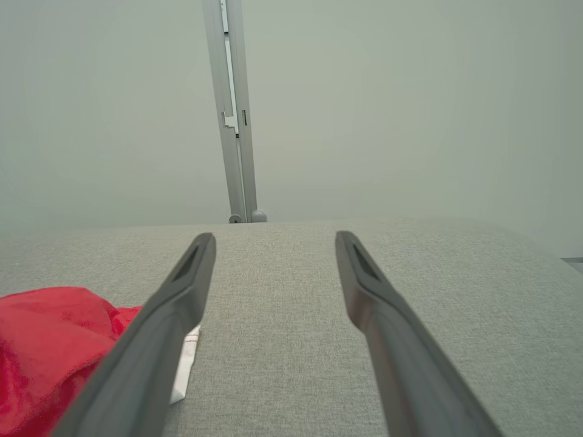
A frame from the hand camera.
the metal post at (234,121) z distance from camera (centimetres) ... 65.9
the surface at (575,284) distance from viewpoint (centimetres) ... 33.6
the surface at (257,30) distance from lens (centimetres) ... 57.6
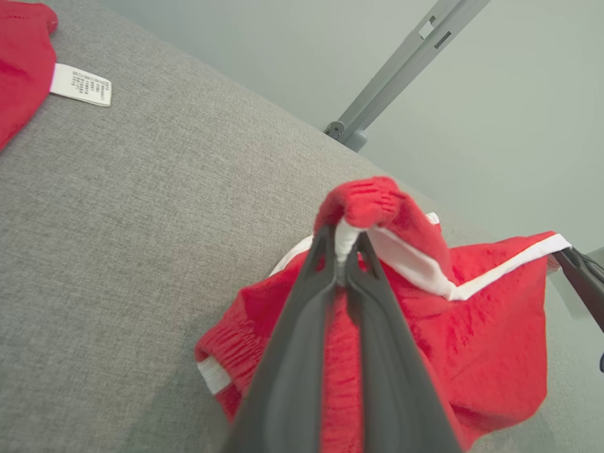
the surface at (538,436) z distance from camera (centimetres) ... 26.5
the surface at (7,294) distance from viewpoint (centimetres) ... 12.9
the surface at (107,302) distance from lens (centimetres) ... 14.6
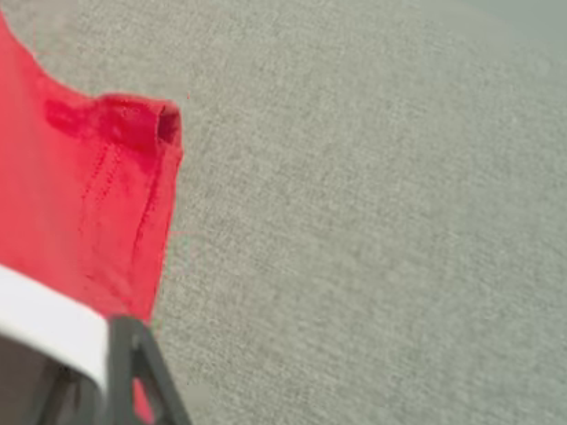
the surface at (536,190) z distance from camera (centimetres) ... 29.3
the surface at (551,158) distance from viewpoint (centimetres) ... 31.7
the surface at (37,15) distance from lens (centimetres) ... 23.9
